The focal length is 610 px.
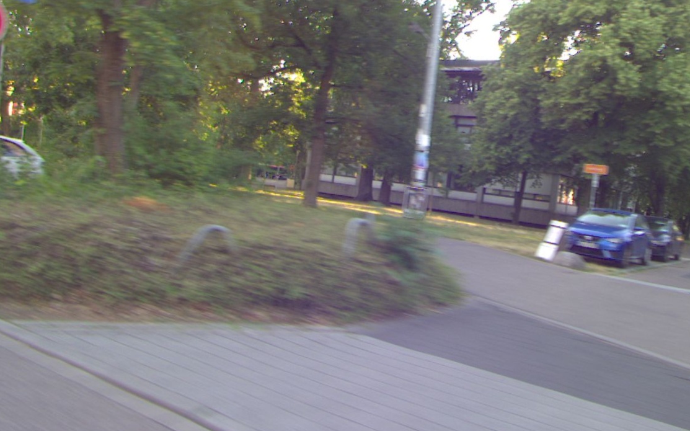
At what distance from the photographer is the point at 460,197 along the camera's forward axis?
4819 cm

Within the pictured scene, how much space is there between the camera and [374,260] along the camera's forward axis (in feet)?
22.3

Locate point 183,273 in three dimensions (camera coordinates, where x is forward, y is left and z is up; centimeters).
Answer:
(643, 158, -55)

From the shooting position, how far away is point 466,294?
813 centimetres

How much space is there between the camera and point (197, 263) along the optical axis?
6.51 meters

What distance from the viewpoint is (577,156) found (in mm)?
28550

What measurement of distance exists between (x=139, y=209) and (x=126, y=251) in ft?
6.18

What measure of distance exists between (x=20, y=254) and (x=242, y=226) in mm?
2291

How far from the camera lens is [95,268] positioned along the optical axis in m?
6.36

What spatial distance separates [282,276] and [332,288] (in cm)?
53

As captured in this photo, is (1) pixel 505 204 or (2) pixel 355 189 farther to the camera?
(2) pixel 355 189

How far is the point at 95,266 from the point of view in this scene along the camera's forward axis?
6388 millimetres

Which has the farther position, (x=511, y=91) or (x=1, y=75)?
(x=1, y=75)

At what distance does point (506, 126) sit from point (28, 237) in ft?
84.6

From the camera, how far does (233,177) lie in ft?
42.2

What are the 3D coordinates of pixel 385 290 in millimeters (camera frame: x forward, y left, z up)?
(6506, -443, -767)

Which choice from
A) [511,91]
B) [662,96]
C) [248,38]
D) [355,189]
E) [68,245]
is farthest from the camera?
[355,189]

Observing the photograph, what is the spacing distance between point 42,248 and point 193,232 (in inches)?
55.8

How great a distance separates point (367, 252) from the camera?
22.8 ft

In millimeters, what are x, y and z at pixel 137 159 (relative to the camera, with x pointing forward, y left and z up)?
(11344, 3557, 952)

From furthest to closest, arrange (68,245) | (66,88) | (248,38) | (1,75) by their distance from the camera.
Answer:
(1,75) → (66,88) → (248,38) → (68,245)

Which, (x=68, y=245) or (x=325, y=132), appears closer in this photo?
(x=68, y=245)

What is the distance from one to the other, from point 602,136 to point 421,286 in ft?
73.0
